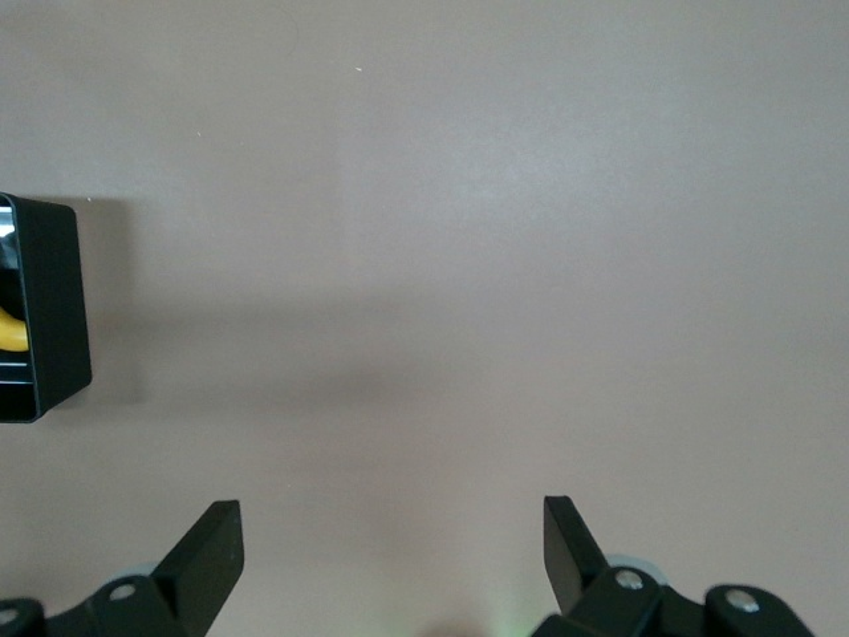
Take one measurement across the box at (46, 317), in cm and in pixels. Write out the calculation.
Real size: about 22.9 cm
Edges: (46, 202), (46, 413)
Size in the image = 413 - 202 = 211 px
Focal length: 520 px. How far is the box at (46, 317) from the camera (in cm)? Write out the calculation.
Distance from the camera = focal length * real size / size in the image = 520 * 22.9 / 211 = 56.4 cm
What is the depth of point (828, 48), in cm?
55.7
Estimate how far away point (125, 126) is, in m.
0.588
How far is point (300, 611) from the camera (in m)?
0.698
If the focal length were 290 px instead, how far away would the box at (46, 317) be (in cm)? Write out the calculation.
Distance from the camera = focal length * real size / size in the image = 290 * 22.9 / 211 = 31.5 cm
